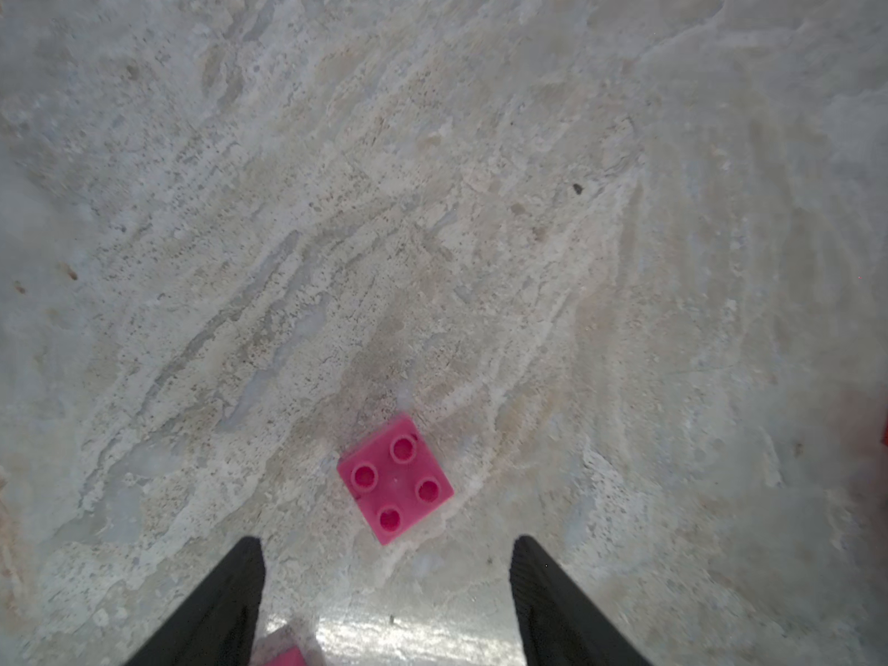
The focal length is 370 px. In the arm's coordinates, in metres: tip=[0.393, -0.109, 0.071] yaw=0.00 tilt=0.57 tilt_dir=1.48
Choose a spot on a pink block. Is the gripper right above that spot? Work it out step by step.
Pink block: pixel (398, 484)
Going straight down, the gripper lands at: (383, 503)
Error right in the image ≈ 0.005 m
Error up in the image ≈ 0.006 m
Image right, in the arm's axes = (cos(yaw), sin(yaw)) = (cos(0.00), sin(0.00)) = (1.000, 0.000)
Image up, in the arm's axes = (-sin(yaw), cos(yaw)) = (0.000, 1.000)
Move = error right × image right + error up × image up = 0.005 × (1.000, 0.000) + 0.006 × (0.000, 1.000) = (0.005, 0.006) m
Target = tip + move = (0.393, -0.109) + (0.005, 0.006) = (0.398, -0.103) m
Length of the move = √(0.005² + 0.006²) = 0.008 m
Lined up (within 0.02 m)? 0.008 < 0.02, so yes
